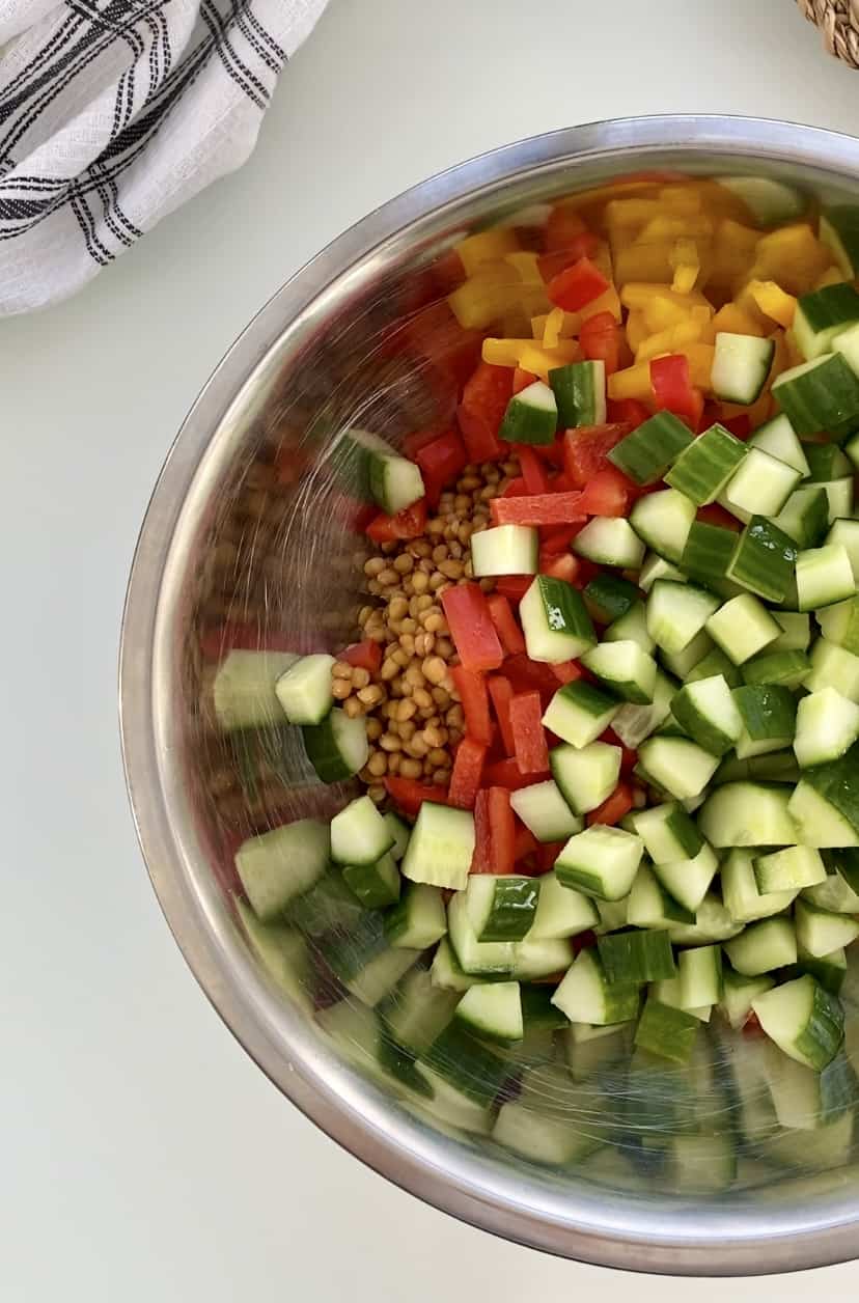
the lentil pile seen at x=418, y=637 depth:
17.8 in
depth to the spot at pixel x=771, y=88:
18.2 in
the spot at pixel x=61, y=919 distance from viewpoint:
18.9 in
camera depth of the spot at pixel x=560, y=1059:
17.4 in
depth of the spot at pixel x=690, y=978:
17.0 in
